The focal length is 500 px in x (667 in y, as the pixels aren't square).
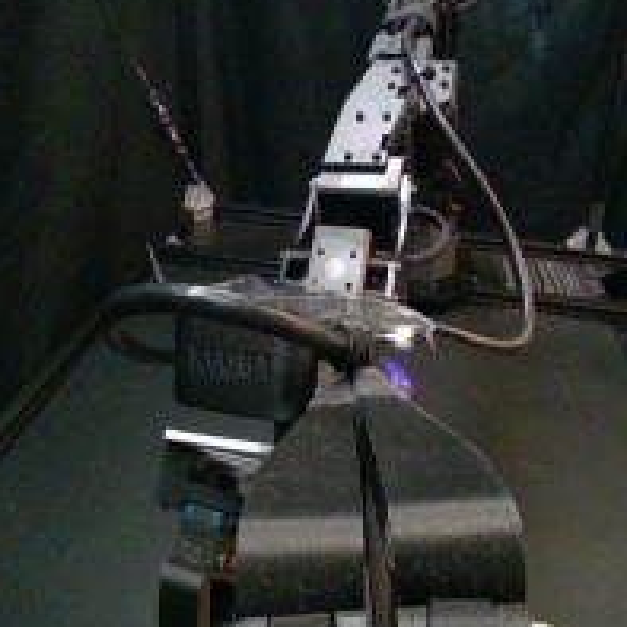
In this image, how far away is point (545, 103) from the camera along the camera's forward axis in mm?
1057

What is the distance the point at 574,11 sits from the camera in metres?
0.99

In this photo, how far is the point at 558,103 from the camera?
1050 millimetres

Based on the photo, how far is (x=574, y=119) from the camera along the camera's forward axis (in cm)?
105.2

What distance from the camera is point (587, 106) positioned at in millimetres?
1039
